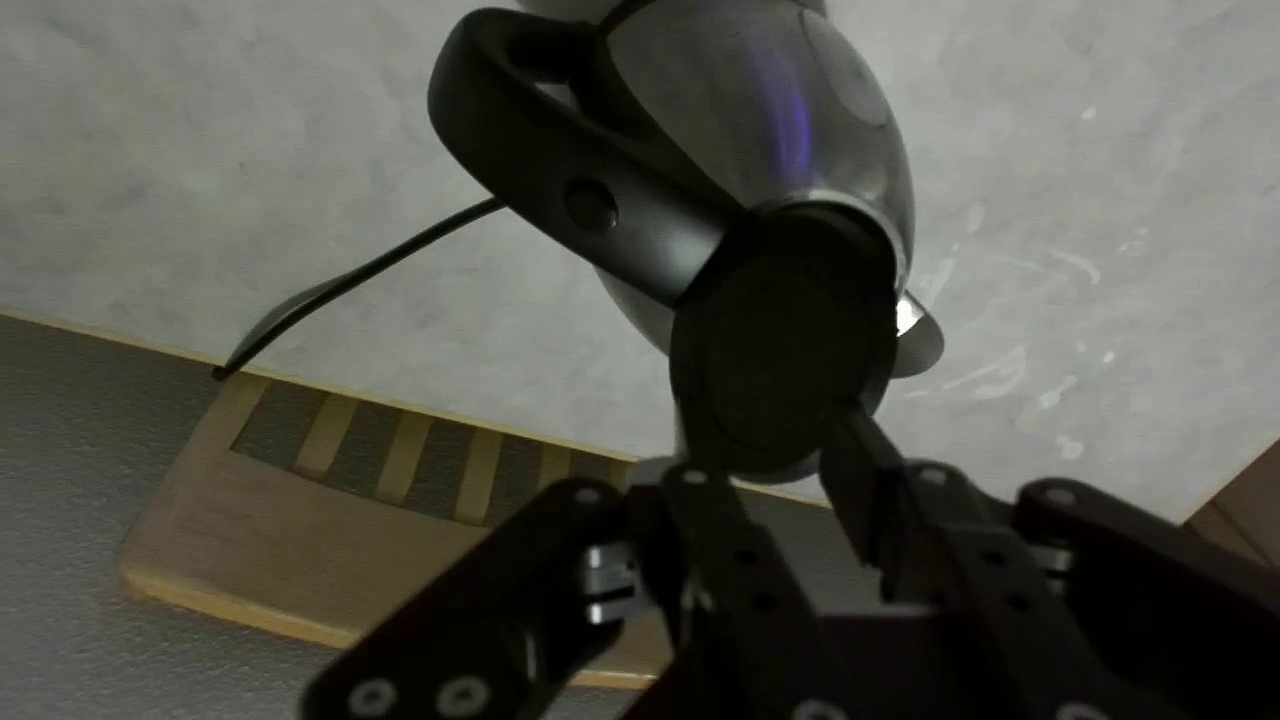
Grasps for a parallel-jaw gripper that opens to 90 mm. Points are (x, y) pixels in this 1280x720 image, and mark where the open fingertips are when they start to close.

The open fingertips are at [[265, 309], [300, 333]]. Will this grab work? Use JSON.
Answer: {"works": true}

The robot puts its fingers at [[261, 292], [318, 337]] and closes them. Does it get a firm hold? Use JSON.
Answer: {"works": true}

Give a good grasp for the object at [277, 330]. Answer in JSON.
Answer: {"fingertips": [[271, 303], [304, 331]]}

